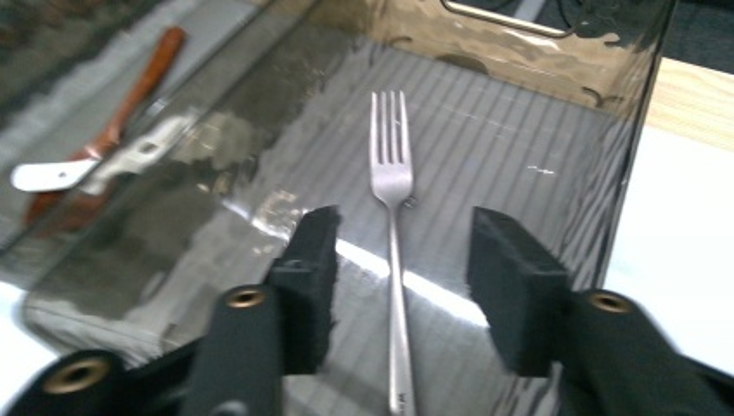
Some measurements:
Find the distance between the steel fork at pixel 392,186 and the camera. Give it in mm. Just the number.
212

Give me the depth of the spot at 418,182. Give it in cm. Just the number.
21.5

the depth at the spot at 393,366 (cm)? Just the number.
17.0

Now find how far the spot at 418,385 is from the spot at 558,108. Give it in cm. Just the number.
18.5

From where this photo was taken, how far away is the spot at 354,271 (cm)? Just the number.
19.2

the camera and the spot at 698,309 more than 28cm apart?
no

